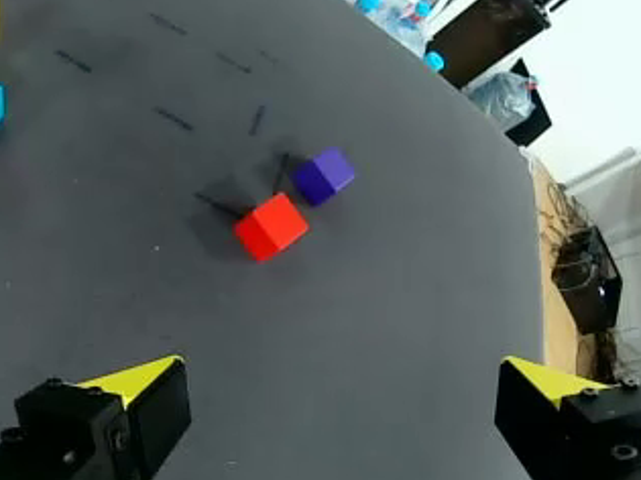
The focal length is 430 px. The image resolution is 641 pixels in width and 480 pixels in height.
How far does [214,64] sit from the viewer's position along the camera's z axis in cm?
32.5

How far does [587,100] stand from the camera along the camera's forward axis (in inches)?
77.58

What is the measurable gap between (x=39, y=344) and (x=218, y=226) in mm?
140

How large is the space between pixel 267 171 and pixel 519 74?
2.024m

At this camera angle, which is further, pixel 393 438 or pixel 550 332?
pixel 550 332

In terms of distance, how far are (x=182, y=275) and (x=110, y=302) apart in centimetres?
4.9

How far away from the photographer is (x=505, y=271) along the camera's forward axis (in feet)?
1.521

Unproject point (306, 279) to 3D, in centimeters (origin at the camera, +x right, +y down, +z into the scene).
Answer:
(-1.0, 2.8, 30.7)

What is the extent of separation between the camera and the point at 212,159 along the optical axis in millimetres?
296

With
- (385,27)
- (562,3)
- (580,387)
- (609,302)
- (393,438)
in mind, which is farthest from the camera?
(609,302)

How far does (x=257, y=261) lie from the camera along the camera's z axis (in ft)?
0.949

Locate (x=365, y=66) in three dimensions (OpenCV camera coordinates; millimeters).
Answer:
(47, -191, 444)

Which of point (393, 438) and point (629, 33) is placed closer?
point (393, 438)

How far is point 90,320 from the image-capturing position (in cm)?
21.4

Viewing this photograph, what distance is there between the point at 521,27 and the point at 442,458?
1.757 meters

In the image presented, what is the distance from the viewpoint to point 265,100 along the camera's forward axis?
34.3 cm

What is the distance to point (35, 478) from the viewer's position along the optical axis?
5.0cm

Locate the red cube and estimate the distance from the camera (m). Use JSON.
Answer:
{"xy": [269, 226], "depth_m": 0.266}
